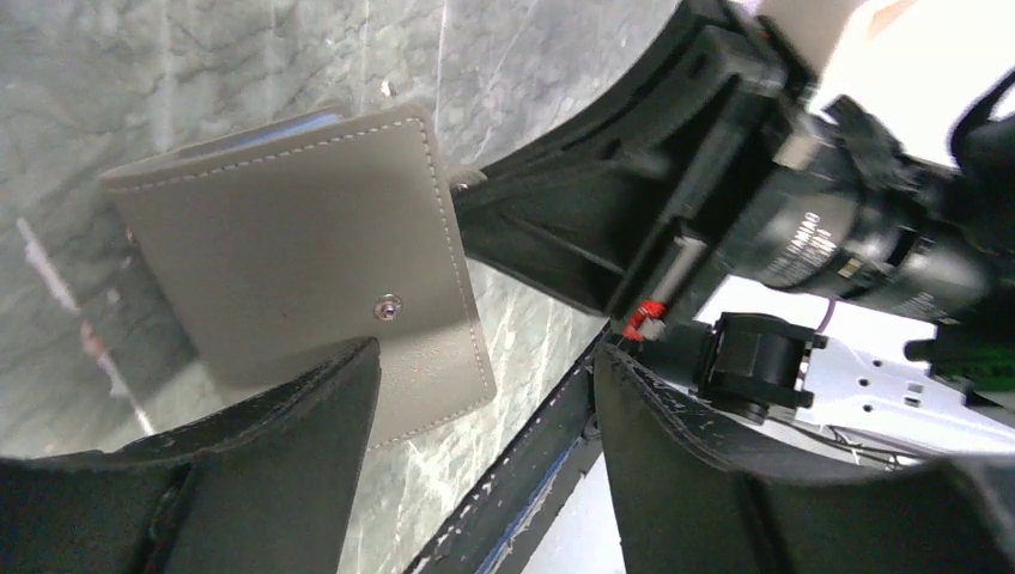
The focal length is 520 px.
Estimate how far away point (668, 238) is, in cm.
16.3
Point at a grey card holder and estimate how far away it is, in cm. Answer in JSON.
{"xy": [290, 218], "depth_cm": 12.7}
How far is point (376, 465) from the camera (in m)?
0.229
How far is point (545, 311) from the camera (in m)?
0.336
